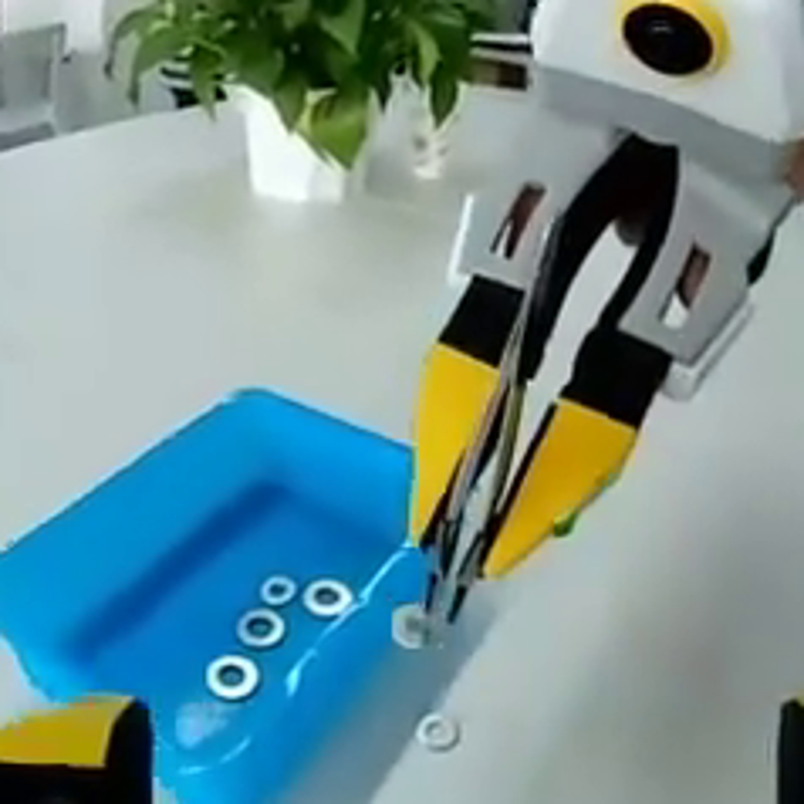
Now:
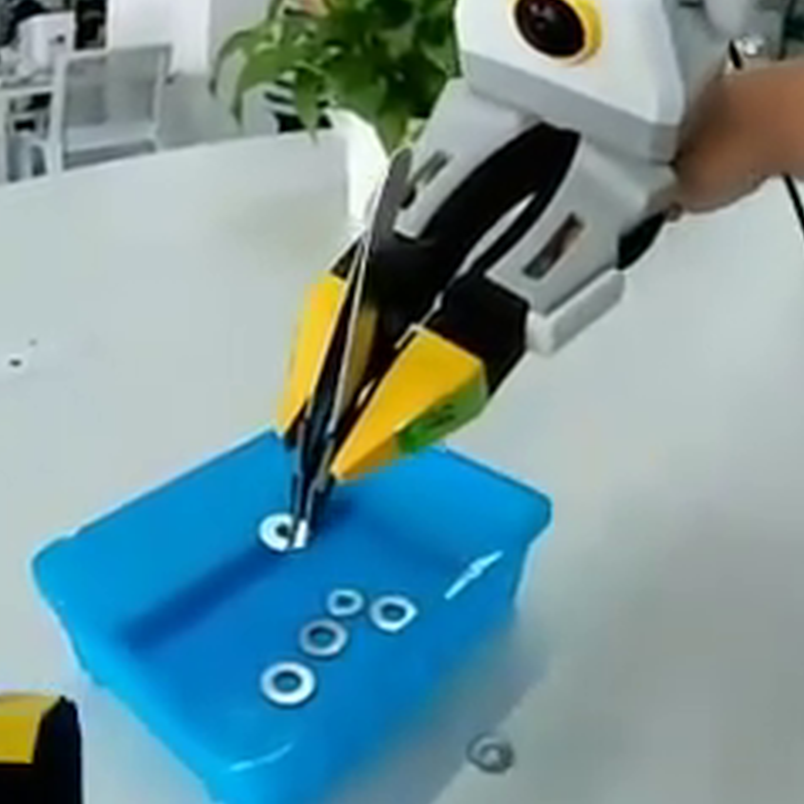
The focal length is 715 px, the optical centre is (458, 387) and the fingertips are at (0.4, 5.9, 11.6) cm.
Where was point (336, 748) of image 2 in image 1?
[289, 739]
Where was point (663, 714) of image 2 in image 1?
[605, 683]
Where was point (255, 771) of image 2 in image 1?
[215, 770]
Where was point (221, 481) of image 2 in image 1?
[147, 479]
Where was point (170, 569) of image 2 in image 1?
[106, 574]
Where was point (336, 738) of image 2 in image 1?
[288, 729]
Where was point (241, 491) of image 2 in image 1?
[168, 487]
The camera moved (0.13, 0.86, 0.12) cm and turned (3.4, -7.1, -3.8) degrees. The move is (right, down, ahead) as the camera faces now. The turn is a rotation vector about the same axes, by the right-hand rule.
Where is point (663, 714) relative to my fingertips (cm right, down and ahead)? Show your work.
Same point in image 1: (605, 683)
Lens distortion: too large to triangulate
Depth ~ 24.7 cm
Right of the camera ~ 7.9 cm
Down from the camera ~ 12.6 cm
From the fingertips = (right, down, depth) - fingertips = (7.9, 12.6, 24.7) - (0.4, 5.9, 11.6) = (7.5, 6.7, 13.1) cm
Between the fingers? no
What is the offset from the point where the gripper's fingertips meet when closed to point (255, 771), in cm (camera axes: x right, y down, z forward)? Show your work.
Same point in image 1: (215, 770)
Lens distortion: too large to triangulate
Depth ~ 16.3 cm
Right of the camera ~ -5.4 cm
Down from the camera ~ 10.1 cm
From the fingertips = (right, down, depth) - fingertips = (-5.4, 10.1, 16.3) - (0.4, 5.9, 11.6) = (-5.8, 4.2, 4.7) cm
Between the fingers? no
